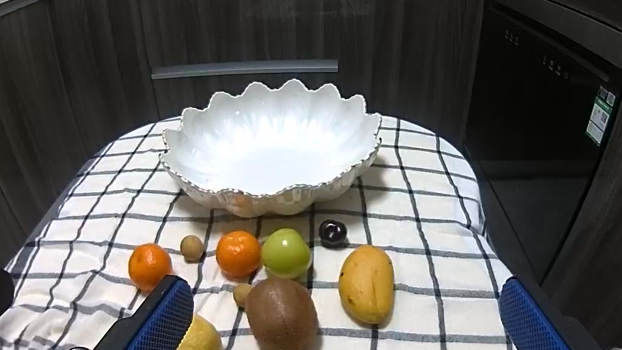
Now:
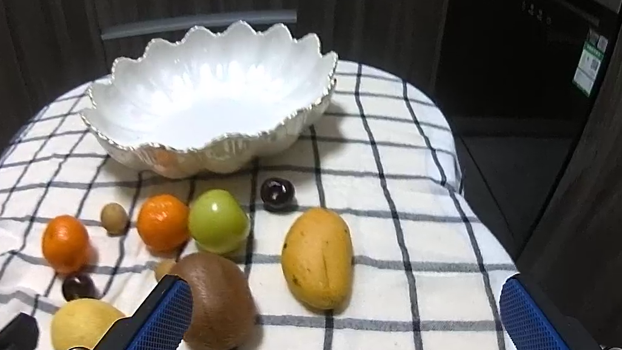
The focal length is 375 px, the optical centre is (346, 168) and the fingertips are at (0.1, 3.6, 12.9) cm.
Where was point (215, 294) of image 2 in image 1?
[291, 308]
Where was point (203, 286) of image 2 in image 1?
[281, 301]
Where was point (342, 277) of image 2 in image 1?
[386, 299]
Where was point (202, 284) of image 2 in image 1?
[281, 299]
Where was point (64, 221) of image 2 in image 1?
[151, 248]
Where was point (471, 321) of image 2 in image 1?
[486, 335]
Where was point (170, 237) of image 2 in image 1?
[246, 265]
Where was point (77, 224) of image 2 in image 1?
[162, 251]
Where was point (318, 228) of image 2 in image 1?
[368, 261]
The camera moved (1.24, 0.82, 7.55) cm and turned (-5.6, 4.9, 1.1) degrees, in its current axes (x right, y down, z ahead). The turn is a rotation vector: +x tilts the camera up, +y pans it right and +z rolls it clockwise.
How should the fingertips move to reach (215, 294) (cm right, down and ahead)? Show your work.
Match in image 1: (291, 308)
Lens distortion: too large to triangulate
Estimated depth ≈ 19.9 cm
Right of the camera ≈ -7.6 cm
Down from the camera ≈ 7.3 cm
From the fingertips = (right, down, depth) - fingertips = (-7.6, 7.3, 19.9) - (0.1, 3.6, 12.9) = (-7.7, 3.7, 7.0) cm
Is that point where the fingertips would close? no
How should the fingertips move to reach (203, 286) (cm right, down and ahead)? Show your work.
Match in image 1: (281, 301)
Lens distortion: too large to triangulate
Estimated depth ≈ 20.0 cm
Right of the camera ≈ -8.3 cm
Down from the camera ≈ 6.9 cm
From the fingertips = (right, down, depth) - fingertips = (-8.3, 6.9, 20.0) - (0.1, 3.6, 12.9) = (-8.4, 3.3, 7.1) cm
Is that point where the fingertips would close? no
